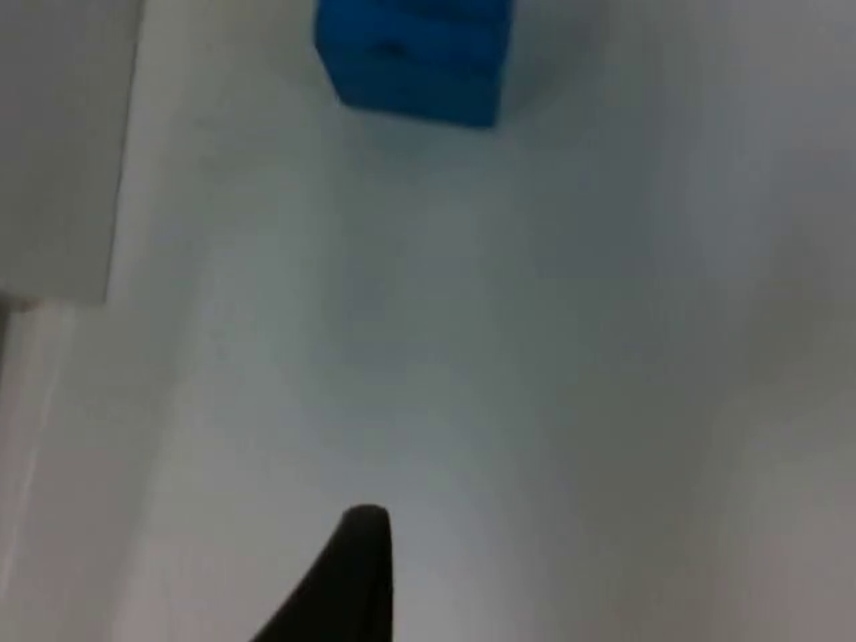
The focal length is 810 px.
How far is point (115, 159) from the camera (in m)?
0.260
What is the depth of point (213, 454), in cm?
26.6
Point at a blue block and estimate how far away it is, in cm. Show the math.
Pixel: (416, 56)
Edge pixels: (324, 64), (503, 64)
Size in the image = 503 - 324 = 179 px
Real size ~ 5.2 cm
Depth = focal length * real size / size in the image = 810 * 5.2 / 179 = 23.5 cm
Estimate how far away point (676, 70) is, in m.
0.267
